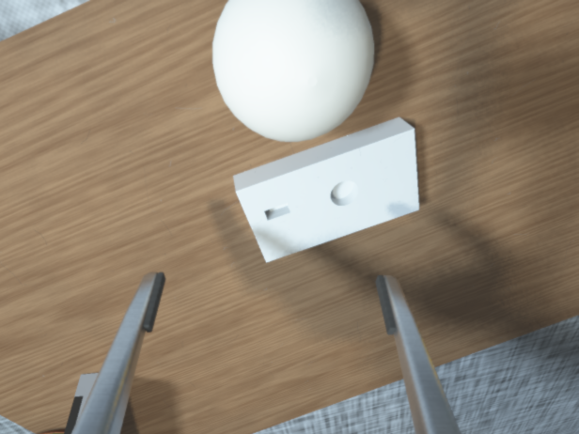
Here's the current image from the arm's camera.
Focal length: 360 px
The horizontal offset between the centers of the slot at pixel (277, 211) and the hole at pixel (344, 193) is 3.5 cm.
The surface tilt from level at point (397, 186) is 0 deg.
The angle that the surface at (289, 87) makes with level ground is 11 deg.
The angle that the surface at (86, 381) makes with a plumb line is 0 deg.
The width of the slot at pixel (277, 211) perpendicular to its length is 0.6 cm.
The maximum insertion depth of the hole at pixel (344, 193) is 0.7 cm.
